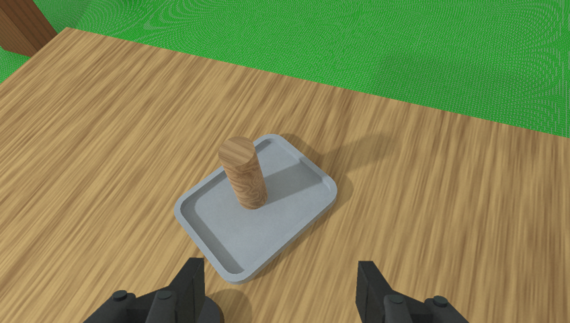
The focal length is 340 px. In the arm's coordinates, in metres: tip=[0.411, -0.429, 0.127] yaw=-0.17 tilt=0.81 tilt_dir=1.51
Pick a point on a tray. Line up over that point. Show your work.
Tray: pixel (263, 227)
Going straight down, the gripper lands: below the image
Gap right in the image ~ -0.040 m
Gap up in the image ~ 0.106 m
Image right, in the arm's axes = (cos(yaw), sin(yaw)) = (cos(-0.17), sin(-0.17)) = (0.986, -0.169)
Image up, in the arm's axes = (-sin(yaw), cos(yaw)) = (0.169, 0.986)
Move = gap right * image right + gap up * image up = -0.040 * (0.986, -0.169) + 0.106 * (0.169, 0.986) = (-0.022, 0.111) m
Target = tip + move = (0.411, -0.429) + (-0.022, 0.111) = (0.389, -0.318) m
Length of the move = sqrt((-0.022)**2 + 0.111**2) = 0.113 m
Lined up already (within 0.02 m)? 0.113 >= 0.02, so no
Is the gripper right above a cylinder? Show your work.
Cylinder: pixel (244, 171)
Going straight down, the gripper lands: below the image
Gap right in the image ~ -0.048 m
Gap up in the image ~ 0.129 m
Image right, in the arm's axes = (cos(yaw), sin(yaw)) = (cos(-0.17), sin(-0.17)) = (0.986, -0.169)
Image up, in the arm's axes = (-sin(yaw), cos(yaw)) = (0.169, 0.986)
Move = gap right * image right + gap up * image up = -0.048 * (0.986, -0.169) + 0.129 * (0.169, 0.986) = (-0.026, 0.135) m
Target = tip + move = (0.411, -0.429) + (-0.026, 0.135) = (0.385, -0.294) m
Length of the move = sqrt((-0.026)**2 + 0.135**2) = 0.137 m
Lined up (within 0.02 m)? 0.137 >= 0.02, so no
